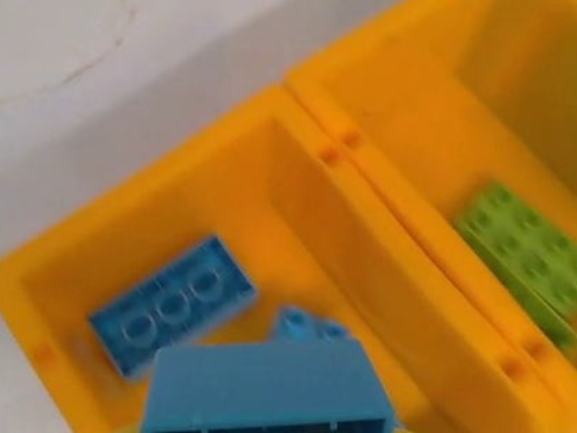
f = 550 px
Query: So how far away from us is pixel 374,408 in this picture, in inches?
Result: In this image, the depth of pixel 374,408 is roughly 2.7 in.
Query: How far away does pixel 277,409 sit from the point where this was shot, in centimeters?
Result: Measured from the camera, pixel 277,409 is 6.7 cm away.
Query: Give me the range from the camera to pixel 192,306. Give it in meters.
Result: The z-distance from the camera to pixel 192,306 is 0.218 m.
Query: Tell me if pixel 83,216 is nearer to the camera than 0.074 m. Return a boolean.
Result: false
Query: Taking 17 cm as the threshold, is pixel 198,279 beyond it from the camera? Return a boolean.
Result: true
